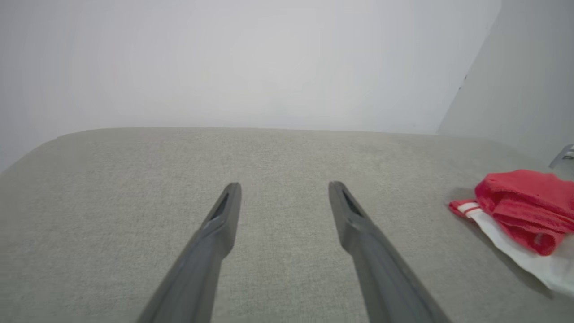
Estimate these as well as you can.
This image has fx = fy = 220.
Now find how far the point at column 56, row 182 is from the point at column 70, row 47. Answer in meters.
About 0.343 m
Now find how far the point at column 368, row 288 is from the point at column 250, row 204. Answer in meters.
About 0.205 m
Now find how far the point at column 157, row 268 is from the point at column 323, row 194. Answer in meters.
About 0.192 m
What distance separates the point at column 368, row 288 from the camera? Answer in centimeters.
About 6.6 cm
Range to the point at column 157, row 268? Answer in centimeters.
About 19.0 cm
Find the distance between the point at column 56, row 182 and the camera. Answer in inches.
About 10.6 in
